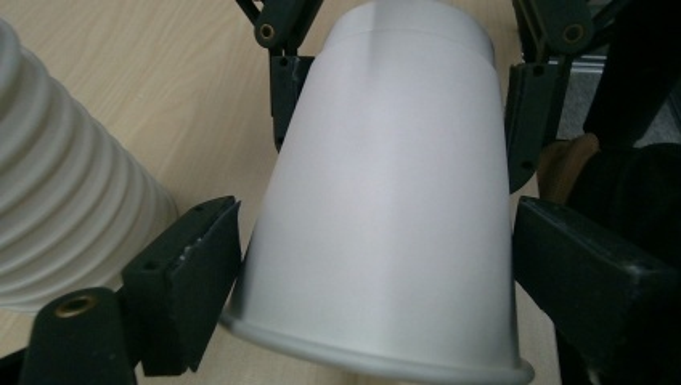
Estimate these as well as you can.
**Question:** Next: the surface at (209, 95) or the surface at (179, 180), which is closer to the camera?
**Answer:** surface at (179, 180)

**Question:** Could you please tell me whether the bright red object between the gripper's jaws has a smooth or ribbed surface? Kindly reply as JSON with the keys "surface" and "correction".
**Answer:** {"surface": "smooth", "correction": "The object between the jaws is white, not bright red."}

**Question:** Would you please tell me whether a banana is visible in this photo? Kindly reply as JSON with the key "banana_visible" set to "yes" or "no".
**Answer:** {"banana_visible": "no"}

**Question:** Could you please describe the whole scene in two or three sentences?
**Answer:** A plain white cup with its wide rim toward the bottom of the view sits between the dark jaws of a gripper, above a light wood-grain surface. To the left is a white object with a ribbed surface, partly cut off by the edge of the photo. The right side is mostly dark, with a patch of grey floor visible near the top.

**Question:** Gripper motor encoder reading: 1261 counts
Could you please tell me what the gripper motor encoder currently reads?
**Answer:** 1261 counts

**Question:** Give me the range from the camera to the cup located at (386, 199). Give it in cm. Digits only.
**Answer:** 7.5

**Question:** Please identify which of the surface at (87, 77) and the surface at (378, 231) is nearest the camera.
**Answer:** surface at (378, 231)

